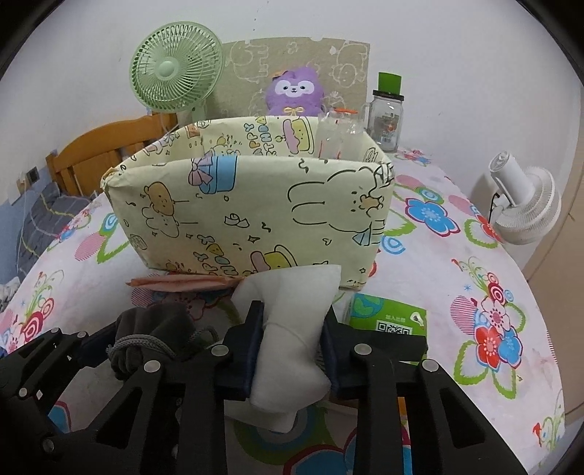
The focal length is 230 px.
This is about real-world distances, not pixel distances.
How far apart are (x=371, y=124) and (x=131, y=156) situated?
466mm

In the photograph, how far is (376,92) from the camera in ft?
1.21

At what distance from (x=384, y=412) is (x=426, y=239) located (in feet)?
0.70

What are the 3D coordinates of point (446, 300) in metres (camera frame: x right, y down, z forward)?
(0.132, 0.042, 0.152)

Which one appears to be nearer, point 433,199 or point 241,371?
point 241,371

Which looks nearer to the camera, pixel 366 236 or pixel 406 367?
pixel 406 367

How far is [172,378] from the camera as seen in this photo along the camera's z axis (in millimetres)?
62

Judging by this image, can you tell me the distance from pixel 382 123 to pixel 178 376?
52.2 cm

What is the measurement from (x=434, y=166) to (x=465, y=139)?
28.1cm

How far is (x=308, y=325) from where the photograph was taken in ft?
0.30

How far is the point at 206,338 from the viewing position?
0.396 ft

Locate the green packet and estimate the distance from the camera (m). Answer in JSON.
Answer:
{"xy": [387, 318], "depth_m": 0.119}

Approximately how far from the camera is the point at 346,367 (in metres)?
0.07

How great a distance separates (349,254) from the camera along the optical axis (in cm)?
13.8

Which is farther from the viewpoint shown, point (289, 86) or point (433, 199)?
point (289, 86)

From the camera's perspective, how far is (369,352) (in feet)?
0.25

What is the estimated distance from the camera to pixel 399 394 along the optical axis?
6.3 cm

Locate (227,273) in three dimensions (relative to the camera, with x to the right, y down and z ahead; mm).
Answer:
(-47, 17, 163)
